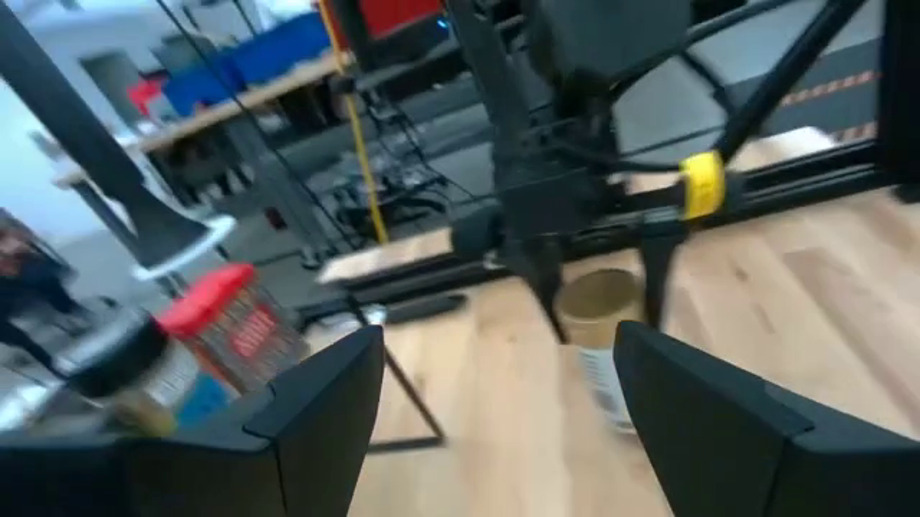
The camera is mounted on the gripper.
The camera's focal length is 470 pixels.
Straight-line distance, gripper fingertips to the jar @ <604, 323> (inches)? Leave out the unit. 7.8
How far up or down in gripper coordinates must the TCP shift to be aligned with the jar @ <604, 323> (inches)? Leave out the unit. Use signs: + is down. 3.1
